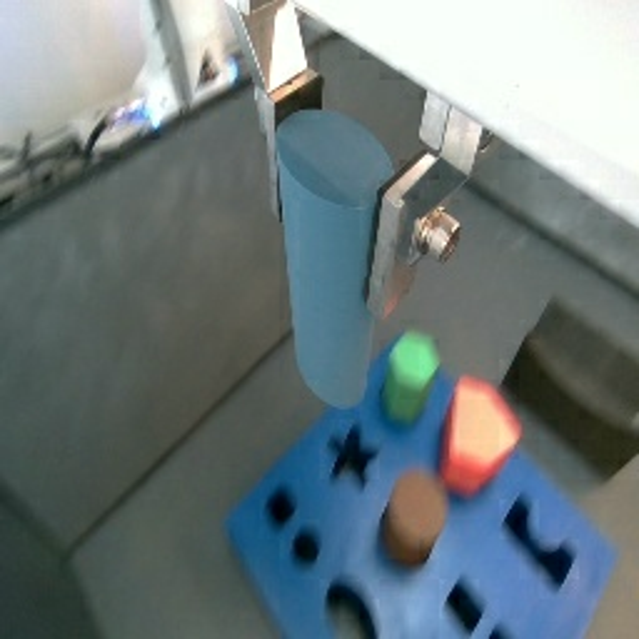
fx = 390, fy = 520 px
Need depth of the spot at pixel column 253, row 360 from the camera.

The spot at pixel column 253, row 360 is at a depth of 455 millimeters.

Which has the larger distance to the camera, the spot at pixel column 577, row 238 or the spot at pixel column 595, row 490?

Comparing the spot at pixel column 577, row 238 with the spot at pixel column 595, row 490, the object at greater depth is the spot at pixel column 577, row 238.

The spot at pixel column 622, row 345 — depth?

Relative to the camera, the spot at pixel column 622, row 345 sits at a depth of 426 millimeters.

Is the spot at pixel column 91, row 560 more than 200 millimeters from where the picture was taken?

yes

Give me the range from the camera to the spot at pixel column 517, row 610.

In this image, the depth of the spot at pixel column 517, row 610 is roughly 292 millimeters.

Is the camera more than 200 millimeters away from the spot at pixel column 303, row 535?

yes

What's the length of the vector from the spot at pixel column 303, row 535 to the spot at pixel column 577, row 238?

distance from the spot at pixel column 303, row 535 to the spot at pixel column 577, row 238 is roughly 486 millimeters

